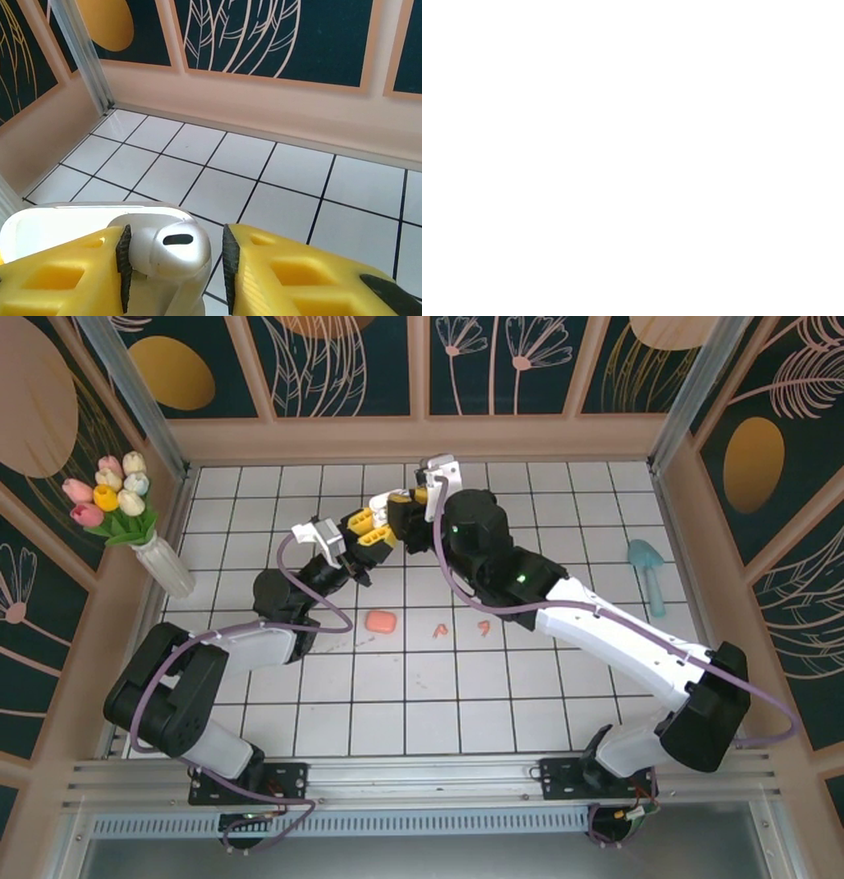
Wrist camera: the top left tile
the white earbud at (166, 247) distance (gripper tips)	0.6 cm
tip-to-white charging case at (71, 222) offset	3.1 cm to the left; 0.3 cm up; 0.4 cm forward
